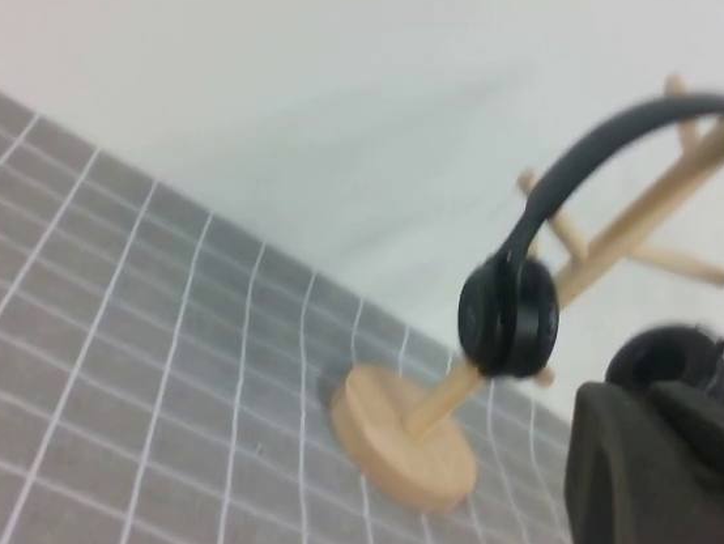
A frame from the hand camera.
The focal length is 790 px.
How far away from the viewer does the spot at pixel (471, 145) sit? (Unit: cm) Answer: 64.1 cm.
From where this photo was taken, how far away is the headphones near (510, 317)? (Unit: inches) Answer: 17.2 in.
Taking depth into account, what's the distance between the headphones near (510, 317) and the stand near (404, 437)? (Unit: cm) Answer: 15.5 cm.
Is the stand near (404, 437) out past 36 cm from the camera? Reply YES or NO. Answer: YES.
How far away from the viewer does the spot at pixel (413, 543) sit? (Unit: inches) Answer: 19.7 in.
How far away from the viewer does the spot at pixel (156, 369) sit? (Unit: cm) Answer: 47.4 cm.
